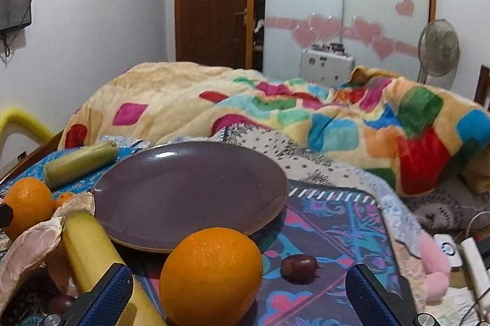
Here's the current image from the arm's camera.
The estimated width of the small dark fruit at <299, 268> is 2.6 centimeters.
Looking through the camera, the plate is about 25.4 centimeters away.
